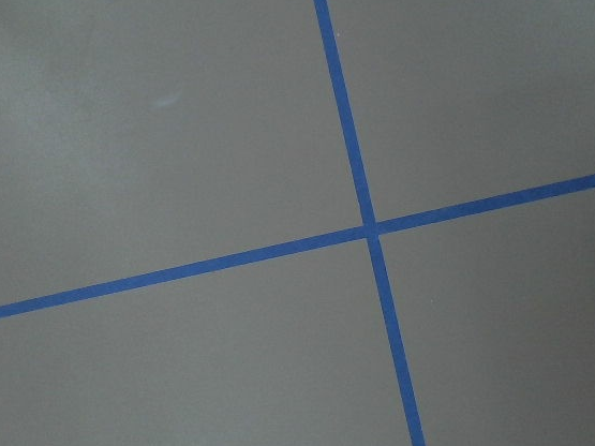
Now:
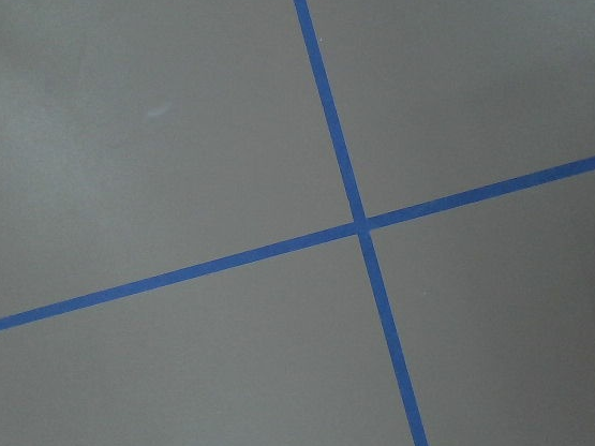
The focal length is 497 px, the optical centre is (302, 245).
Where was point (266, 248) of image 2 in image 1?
[273, 247]
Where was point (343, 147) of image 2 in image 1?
[356, 148]
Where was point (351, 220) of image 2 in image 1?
[360, 223]
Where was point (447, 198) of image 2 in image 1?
[459, 206]
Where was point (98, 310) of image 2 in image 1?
[100, 302]
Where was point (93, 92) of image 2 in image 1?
[100, 78]
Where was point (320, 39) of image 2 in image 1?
[337, 34]
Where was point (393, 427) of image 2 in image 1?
[393, 431]
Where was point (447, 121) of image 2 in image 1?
[463, 127]
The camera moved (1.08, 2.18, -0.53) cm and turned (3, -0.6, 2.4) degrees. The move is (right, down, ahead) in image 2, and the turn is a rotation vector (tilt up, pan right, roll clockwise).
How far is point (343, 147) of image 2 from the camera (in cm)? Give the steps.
Match in image 1: (356, 148)
Lens distortion: small
With the camera's turn undone = (356, 148) rotated by (-3, 0.6, -2.4) degrees = (357, 172)
Parallax in y = 172 - 147 = 25 px
Pixels from centre = 172 - 245 = -73 px
Depth = (focal length × move down - pixels from centre × move ahead) / parallax = (497 × 2.18 - (-73) × (-0.53)) / 25 = (1083.46 - 38.69) / 25 = 1044.77 / 25 = 41.8 cm
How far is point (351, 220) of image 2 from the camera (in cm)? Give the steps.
Match in image 1: (360, 223)
Lens distortion: small
With the camera's turn undone = (360, 223) rotated by (-3, 0.6, -2.4) degrees = (365, 247)
Parallax in y = 247 - 220 = 27 px
Pixels from centre = 247 - 245 = 2 px
Depth = (focal length × move down - pixels from centre × move ahead) / parallax = (497 × 2.18 - 2 × (-0.53)) / 27 = (1083.46 - (-1.06)) / 27 = 1084.52 / 27 = 40.2 cm
